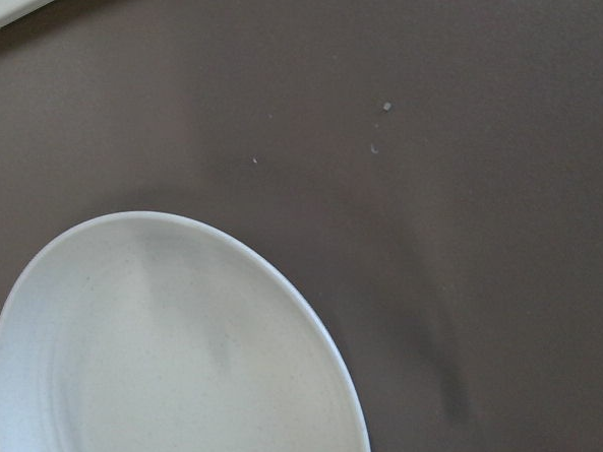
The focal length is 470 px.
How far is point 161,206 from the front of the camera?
228 mm

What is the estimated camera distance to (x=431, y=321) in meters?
0.18

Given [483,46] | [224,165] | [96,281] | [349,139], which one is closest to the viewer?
[483,46]

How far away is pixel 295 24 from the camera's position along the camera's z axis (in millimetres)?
195

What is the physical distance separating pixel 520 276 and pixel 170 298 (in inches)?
5.96

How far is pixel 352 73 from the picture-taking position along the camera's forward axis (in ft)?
0.61

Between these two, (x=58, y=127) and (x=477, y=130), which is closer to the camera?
(x=477, y=130)

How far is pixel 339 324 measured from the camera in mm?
196

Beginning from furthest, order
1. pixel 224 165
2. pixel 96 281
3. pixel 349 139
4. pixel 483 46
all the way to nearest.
pixel 96 281, pixel 224 165, pixel 349 139, pixel 483 46

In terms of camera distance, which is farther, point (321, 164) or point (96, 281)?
point (96, 281)

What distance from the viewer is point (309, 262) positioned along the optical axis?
0.20 m

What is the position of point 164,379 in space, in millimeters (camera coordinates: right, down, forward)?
(-66, 74, 228)

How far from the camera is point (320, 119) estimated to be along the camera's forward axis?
0.19 metres

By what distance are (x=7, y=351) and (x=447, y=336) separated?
0.21 meters

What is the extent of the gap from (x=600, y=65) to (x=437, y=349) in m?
0.12

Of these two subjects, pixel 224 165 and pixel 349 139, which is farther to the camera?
pixel 224 165

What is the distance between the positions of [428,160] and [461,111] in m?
0.02

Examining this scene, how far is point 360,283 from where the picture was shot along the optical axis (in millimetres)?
192

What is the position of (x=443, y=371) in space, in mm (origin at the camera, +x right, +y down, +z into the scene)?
(55, 56, 182)

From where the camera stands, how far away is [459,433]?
181mm

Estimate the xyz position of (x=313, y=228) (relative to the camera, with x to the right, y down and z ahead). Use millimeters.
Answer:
(5, 1, 198)

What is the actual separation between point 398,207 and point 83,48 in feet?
0.58

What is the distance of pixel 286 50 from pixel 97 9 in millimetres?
107
